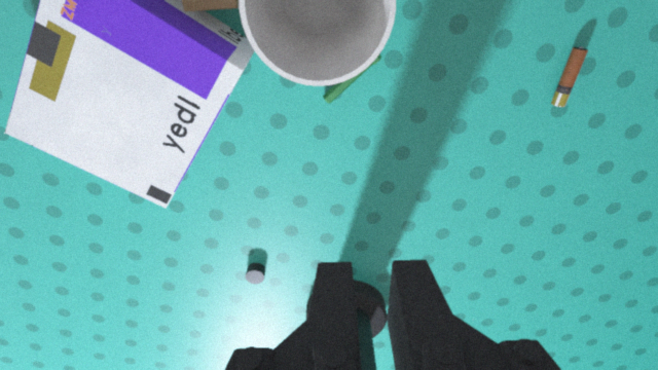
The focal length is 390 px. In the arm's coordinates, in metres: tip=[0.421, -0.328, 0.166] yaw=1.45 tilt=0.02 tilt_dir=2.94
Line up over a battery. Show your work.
Battery: at (569, 76)
Where the gripper would land: (337, 59)
Gap right in the picture: about 0.176 m
Gap up in the picture: about -0.016 m
Picture right, in the arm's axes = (cos(yaw), sin(yaw)) = (cos(1.45), sin(1.45)) = (0.121, 0.993)
Picture up, in the arm's axes = (-sin(yaw), cos(yaw)) = (-0.993, 0.121)
Move = gap right * picture right + gap up * picture up = 0.176 * (0.121, 0.993) + (-0.016) * (-0.993, 0.121) = (0.037, 0.173) m
New position = tip + move = (0.421, -0.328) + (0.037, 0.173) = (0.458, -0.155) m
Length of the move = sqrt(0.037^2 + 0.173^2) = 0.177 m
Lined up before moving (within 0.02 m)? 0.177 >= 0.02, so no
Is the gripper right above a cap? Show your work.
Cap: at (255, 272)
Where the gripper would land: (337, 59)
Gap right in the picture: about -0.087 m
Gap up in the picture: about -0.208 m
Picture right, in the arm's axes = (cos(yaw), sin(yaw)) = (cos(1.45), sin(1.45)) = (0.121, 0.993)
Picture up, in the arm's axes = (-sin(yaw), cos(yaw)) = (-0.993, 0.121)
Move = gap right * picture right + gap up * picture up = -0.087 * (0.121, 0.993) + (-0.208) * (-0.993, 0.121) = (0.196, -0.112) m
New position = tip + move = (0.421, -0.328) + (0.196, -0.112) = (0.617, -0.440) m
Length of the move = sqrt(0.196^2 + (-0.112)^2) = 0.226 m
Lined up (within 0.02 m)? 0.226 >= 0.02, so no
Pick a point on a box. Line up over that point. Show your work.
Box: at (125, 87)
Where the gripper would land: (337, 59)
Gap right in the picture: about -0.132 m
Gap up in the picture: about 0.004 m
Picture right, in the arm's axes = (cos(yaw), sin(yaw)) = (cos(1.45), sin(1.45)) = (0.121, 0.993)
Picture up, in the arm's axes = (-sin(yaw), cos(yaw)) = (-0.993, 0.121)
Move = gap right * picture right + gap up * picture up = -0.132 * (0.121, 0.993) + 0.004 * (-0.993, 0.121) = (-0.020, -0.131) m
New position = tip + move = (0.421, -0.328) + (-0.020, -0.131) = (0.401, -0.459) m
Length of the move = sqrt((-0.020)^2 + (-0.131)^2) = 0.133 m
Lined up before moving (within 0.02 m)? 0.133 >= 0.02, so no
